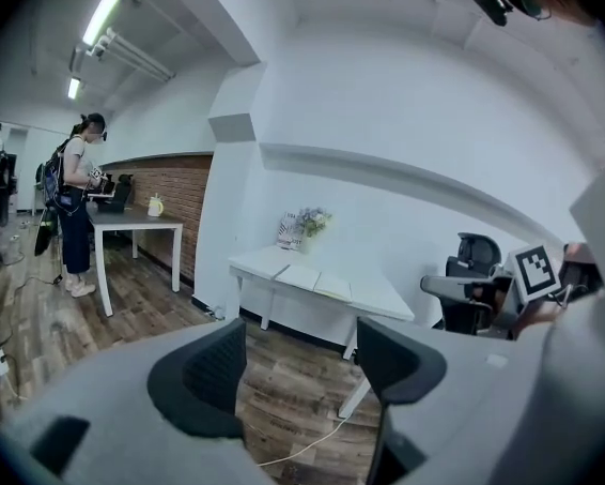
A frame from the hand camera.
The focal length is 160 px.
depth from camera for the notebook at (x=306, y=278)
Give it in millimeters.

645 mm.

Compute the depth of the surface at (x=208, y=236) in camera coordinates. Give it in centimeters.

119.1 cm.

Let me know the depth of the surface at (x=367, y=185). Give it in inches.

41.6 in.

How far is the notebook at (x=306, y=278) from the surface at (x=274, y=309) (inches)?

32.4 in.

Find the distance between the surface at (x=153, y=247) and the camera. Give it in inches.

67.3 in.

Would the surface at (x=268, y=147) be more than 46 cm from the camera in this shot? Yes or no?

Yes.

